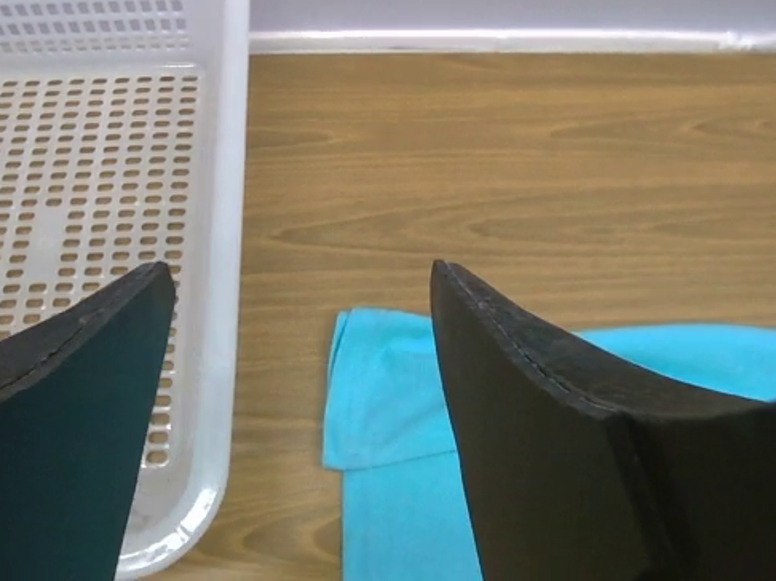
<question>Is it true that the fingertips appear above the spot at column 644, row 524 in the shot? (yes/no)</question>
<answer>Yes.</answer>
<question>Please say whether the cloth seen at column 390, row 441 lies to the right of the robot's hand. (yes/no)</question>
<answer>Yes.</answer>
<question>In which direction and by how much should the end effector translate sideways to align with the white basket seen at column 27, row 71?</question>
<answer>Left: 8.0 inches.</answer>
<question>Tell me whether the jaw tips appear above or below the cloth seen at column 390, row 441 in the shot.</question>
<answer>Above.</answer>
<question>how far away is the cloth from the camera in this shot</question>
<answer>About 13.0 inches.</answer>
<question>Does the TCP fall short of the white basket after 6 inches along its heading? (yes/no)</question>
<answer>Yes.</answer>
